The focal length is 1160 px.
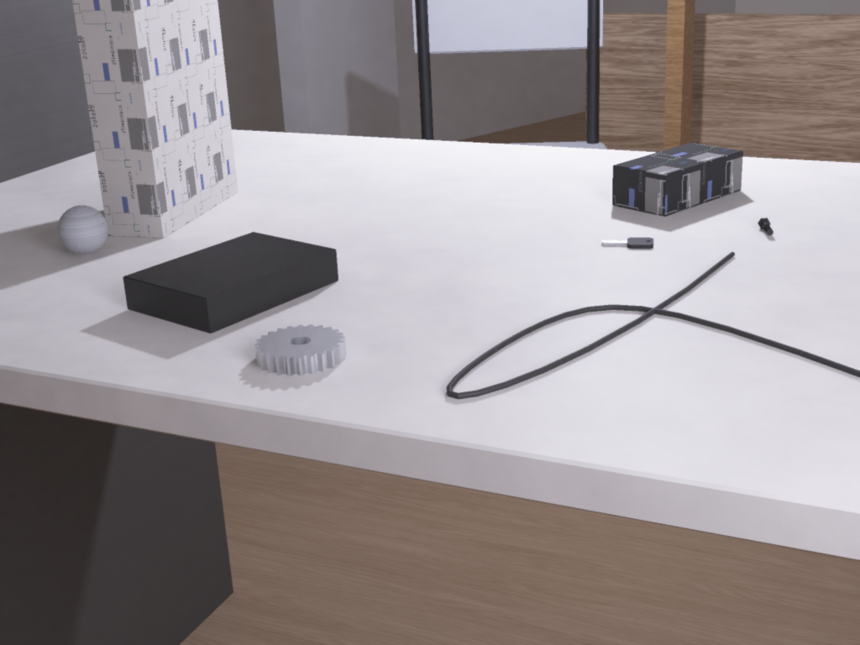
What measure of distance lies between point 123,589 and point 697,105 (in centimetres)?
189.1

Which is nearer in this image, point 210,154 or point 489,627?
point 210,154

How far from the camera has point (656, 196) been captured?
1057 mm

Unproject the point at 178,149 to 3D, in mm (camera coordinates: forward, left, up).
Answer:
(1082, 235, 162)

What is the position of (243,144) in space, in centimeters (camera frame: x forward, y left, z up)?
(143.7, 23.0, 22.1)

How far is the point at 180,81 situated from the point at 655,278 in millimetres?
483

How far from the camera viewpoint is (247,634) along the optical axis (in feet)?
5.703

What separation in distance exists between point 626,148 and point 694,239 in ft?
6.666

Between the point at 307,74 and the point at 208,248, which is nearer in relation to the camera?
the point at 208,248

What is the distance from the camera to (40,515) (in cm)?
142.0

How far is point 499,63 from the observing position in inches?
194.51

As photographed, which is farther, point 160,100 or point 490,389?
point 160,100

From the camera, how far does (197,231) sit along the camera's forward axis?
3.550 ft

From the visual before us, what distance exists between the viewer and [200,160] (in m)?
1.126

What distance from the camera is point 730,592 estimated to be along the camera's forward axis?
1783mm

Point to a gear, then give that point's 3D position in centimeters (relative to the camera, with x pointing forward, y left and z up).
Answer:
[300,349], at (76.3, 8.5, -1.8)

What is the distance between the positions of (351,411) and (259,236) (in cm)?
30.4

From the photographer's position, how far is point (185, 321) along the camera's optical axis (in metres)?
0.846
